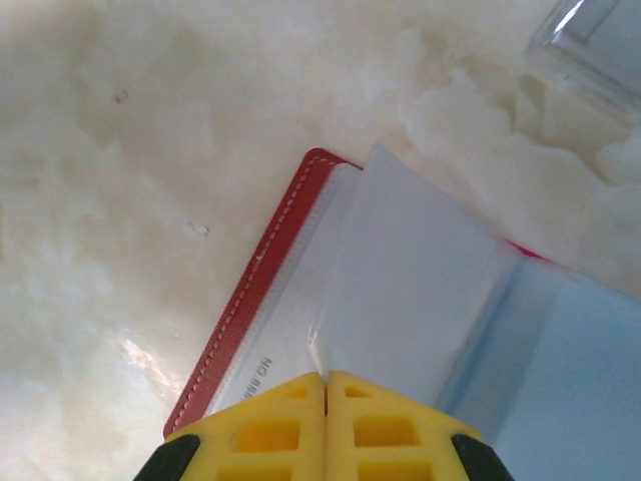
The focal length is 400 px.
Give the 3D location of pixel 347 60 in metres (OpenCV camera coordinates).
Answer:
(0.009, -0.064, 0.136)

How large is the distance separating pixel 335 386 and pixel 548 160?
0.102 m

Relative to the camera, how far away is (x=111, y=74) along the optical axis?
0.465ft

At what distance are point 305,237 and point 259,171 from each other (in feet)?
0.091

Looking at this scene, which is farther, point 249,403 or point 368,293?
point 368,293

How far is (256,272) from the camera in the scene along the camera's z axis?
0.426 ft

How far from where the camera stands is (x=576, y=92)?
12.9cm

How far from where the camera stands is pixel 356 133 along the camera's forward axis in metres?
0.133

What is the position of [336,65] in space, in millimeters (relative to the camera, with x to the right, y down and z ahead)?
(5, -62, 136)

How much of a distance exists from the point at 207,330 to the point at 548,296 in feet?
0.357

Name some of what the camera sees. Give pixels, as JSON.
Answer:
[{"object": "clear sleeve", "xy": [421, 271]}]

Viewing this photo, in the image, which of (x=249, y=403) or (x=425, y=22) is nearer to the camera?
(x=249, y=403)

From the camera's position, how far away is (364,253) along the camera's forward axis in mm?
127

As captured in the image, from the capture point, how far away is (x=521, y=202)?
0.416 feet

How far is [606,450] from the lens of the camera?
0.115 meters

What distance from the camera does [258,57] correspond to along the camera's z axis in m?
0.139

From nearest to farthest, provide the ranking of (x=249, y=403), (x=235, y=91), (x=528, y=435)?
(x=249, y=403) < (x=528, y=435) < (x=235, y=91)

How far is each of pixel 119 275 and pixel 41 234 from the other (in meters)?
0.033
